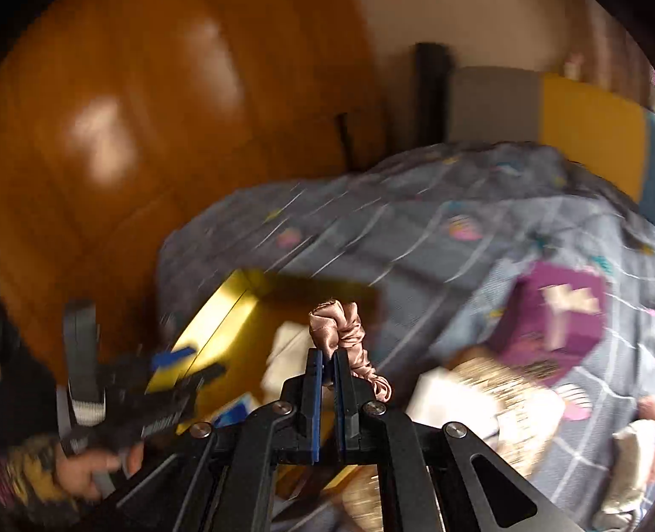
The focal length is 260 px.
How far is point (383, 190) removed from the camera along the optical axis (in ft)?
2.024

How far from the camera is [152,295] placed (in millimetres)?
841

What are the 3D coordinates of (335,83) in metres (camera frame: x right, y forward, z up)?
(0.040, 1.010, 0.860)

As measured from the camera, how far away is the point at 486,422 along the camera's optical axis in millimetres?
121

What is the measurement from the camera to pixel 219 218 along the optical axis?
2.650 ft

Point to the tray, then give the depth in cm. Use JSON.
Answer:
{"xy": [216, 313], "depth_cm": 42.0}

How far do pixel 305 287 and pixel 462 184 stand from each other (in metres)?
0.447

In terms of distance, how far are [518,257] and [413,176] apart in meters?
0.336

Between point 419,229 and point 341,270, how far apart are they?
0.563ft

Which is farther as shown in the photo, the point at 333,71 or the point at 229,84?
the point at 333,71

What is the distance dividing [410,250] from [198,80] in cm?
90.7

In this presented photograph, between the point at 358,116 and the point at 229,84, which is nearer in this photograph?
the point at 229,84

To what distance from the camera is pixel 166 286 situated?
581 millimetres

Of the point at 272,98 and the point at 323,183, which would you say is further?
the point at 272,98

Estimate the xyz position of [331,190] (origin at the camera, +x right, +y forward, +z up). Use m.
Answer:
(0.011, 0.715, 0.213)

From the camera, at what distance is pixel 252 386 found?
316 mm

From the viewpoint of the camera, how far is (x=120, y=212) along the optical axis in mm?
674

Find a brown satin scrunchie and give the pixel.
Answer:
[340,330]

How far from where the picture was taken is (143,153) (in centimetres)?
66.3
